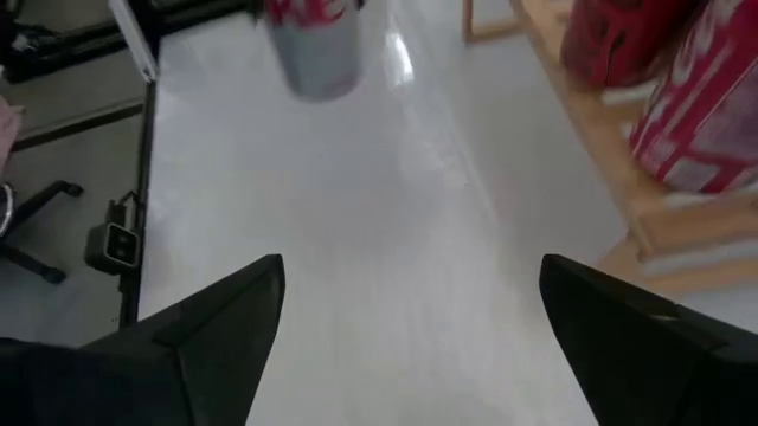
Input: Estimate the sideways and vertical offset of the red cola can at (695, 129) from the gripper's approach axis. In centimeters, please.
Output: right by 13.4 cm / up by 3.0 cm
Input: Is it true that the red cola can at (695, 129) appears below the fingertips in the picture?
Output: no
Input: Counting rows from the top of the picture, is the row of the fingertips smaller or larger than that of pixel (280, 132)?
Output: larger
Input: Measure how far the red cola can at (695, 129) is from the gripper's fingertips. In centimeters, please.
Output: 16.0 cm
